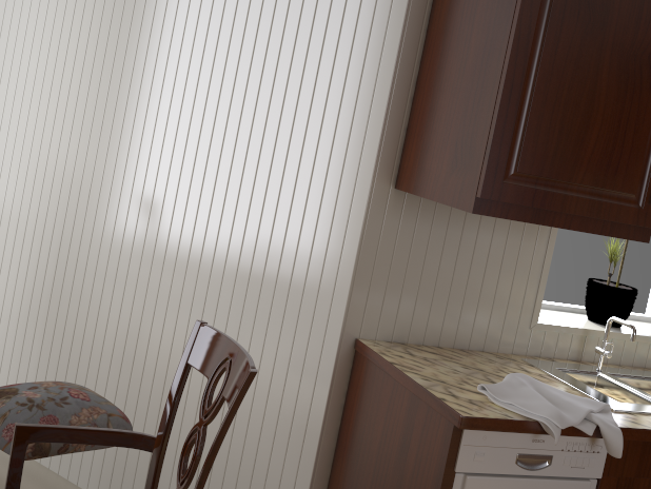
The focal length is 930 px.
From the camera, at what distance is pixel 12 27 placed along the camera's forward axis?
3.59 metres

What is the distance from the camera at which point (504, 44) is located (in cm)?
221

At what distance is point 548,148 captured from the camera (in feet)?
7.47

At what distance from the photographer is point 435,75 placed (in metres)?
2.51

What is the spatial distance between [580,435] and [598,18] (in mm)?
1016

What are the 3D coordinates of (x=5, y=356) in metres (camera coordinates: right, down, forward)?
(-1.21, 0.42, 3.56)

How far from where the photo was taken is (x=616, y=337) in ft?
9.98

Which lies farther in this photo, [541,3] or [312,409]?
[312,409]

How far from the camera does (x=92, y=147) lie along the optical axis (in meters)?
3.30

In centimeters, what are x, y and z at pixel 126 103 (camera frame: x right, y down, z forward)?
(-69, -49, 320)

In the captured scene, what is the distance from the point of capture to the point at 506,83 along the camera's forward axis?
7.22ft

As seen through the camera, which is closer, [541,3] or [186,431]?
[541,3]

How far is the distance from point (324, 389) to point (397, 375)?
335mm

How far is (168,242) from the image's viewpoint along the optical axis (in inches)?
121

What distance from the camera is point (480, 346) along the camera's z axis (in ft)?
9.39

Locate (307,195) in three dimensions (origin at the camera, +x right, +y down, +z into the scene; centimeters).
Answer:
(-5, -15, 275)

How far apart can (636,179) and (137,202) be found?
1.64 meters

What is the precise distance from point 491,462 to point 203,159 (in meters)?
1.34

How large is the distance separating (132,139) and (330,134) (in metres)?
0.83

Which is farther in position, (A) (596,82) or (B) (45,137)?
(B) (45,137)

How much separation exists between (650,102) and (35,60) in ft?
7.44

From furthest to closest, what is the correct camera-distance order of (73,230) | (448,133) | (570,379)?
(73,230), (570,379), (448,133)

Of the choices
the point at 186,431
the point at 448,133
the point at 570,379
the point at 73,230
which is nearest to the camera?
the point at 448,133
